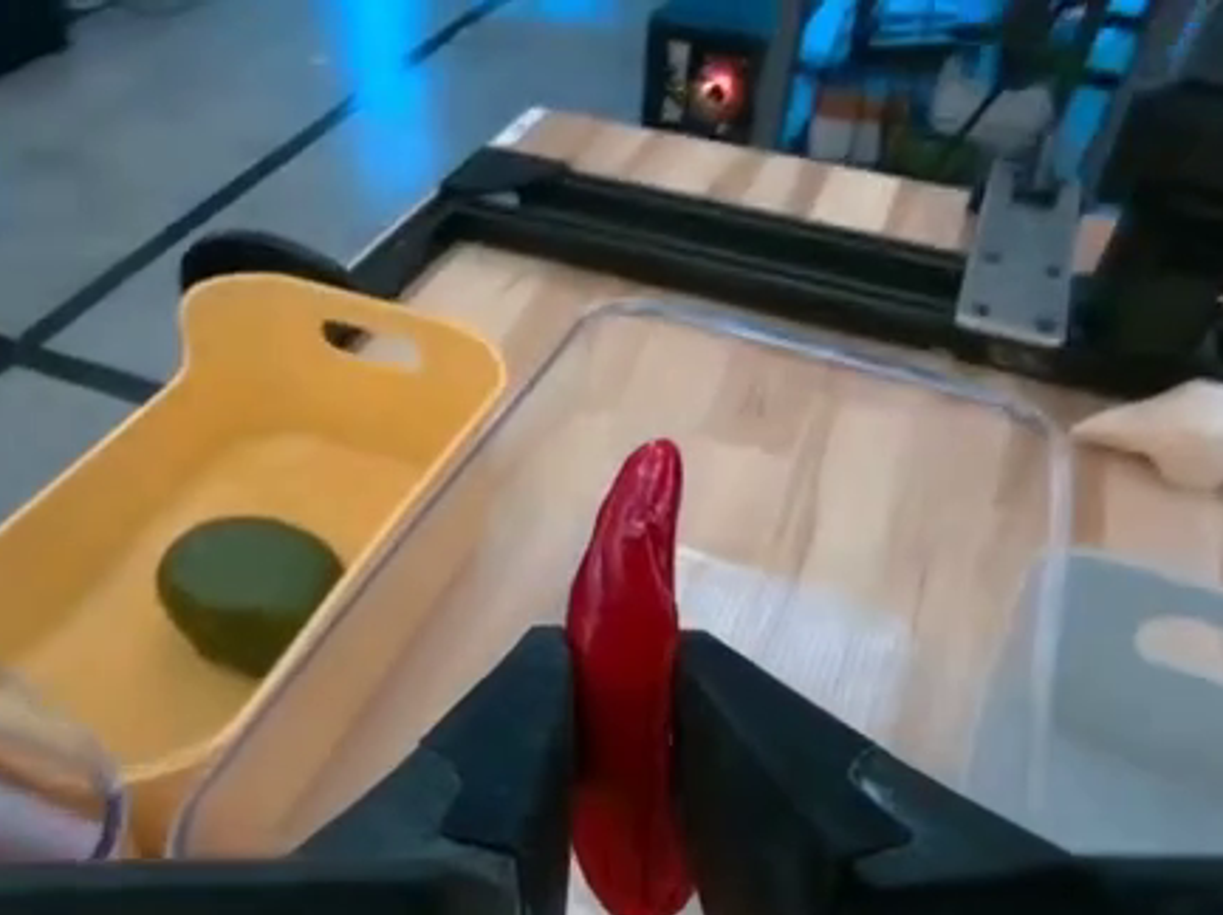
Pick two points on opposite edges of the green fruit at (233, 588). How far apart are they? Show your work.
Physical span ≈ 5.0 cm
Edges: (192, 642), (284, 524)
Span in the image = √((284 − 192)² + (642 − 524)²) = 150 px
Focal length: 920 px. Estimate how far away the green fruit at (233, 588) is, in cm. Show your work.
Distance = focal length × physical span / span in the image = 920 × 5.0 / 150 = 30.7 cm
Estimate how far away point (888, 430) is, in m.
0.420
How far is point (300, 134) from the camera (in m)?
2.604
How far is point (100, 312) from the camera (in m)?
1.977
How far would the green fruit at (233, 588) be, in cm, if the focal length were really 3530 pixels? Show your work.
Distance = focal length × physical span / span in the image = 3530 × 5.0 / 150 = 117.7 cm
